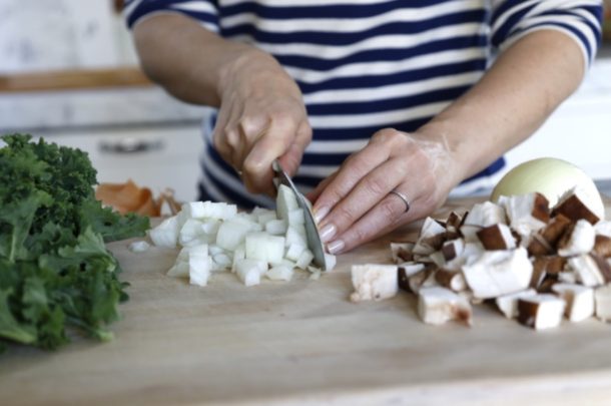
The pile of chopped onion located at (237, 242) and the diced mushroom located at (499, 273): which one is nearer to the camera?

diced mushroom

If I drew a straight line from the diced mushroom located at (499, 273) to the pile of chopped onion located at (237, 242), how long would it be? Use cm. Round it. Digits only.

27

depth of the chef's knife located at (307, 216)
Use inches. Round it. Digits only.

44

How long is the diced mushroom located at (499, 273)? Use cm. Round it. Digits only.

6

